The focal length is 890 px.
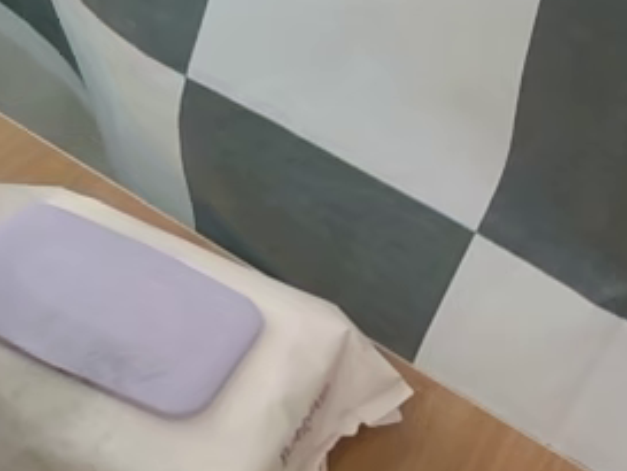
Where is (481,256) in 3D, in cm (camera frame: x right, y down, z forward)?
(7.8, 1.0, 41.0)

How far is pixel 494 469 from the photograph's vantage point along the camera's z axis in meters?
0.413

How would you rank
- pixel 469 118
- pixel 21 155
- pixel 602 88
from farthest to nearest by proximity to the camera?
1. pixel 21 155
2. pixel 469 118
3. pixel 602 88

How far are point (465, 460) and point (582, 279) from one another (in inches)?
4.14

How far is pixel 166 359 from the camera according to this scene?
0.343m

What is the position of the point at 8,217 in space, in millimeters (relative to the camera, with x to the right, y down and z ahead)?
(-119, -6, 382)

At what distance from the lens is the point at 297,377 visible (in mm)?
357

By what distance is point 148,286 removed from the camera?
368mm

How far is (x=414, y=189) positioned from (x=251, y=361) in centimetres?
11.7

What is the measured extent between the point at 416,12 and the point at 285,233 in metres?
0.144

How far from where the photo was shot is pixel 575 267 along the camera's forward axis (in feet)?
1.256

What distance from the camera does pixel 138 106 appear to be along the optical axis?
0.482 metres

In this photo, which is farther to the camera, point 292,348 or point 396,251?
point 396,251

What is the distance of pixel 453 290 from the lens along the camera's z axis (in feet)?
1.390

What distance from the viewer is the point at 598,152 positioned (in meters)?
0.334

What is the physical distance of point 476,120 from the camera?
14.66 inches

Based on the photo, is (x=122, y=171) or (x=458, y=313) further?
(x=122, y=171)

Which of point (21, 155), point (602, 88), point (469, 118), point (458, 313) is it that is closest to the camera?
point (602, 88)

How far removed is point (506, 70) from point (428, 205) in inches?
3.53

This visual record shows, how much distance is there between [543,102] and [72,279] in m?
0.193

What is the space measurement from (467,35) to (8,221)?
195 millimetres

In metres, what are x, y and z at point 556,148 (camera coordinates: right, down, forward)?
(0.097, -0.035, 0.350)
